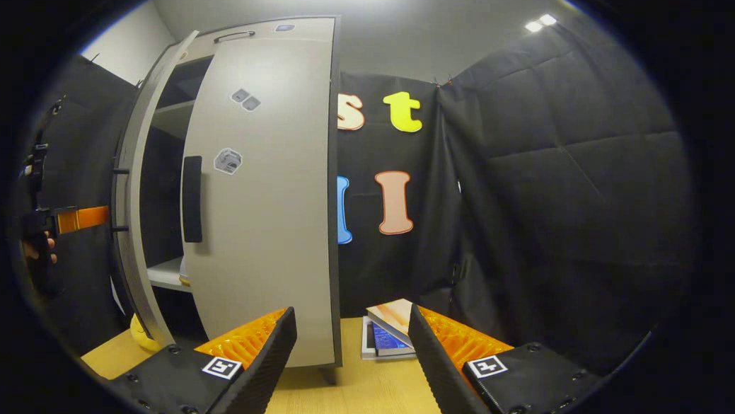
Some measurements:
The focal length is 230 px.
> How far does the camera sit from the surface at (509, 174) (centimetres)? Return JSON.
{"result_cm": 67.1}
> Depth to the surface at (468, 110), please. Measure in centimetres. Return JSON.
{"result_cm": 87.3}
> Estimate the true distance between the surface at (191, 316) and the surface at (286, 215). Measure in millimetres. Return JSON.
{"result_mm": 546}
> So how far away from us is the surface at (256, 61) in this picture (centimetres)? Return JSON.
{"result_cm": 29.0}
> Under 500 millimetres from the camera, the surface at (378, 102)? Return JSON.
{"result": false}
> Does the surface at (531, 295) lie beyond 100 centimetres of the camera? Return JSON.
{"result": false}
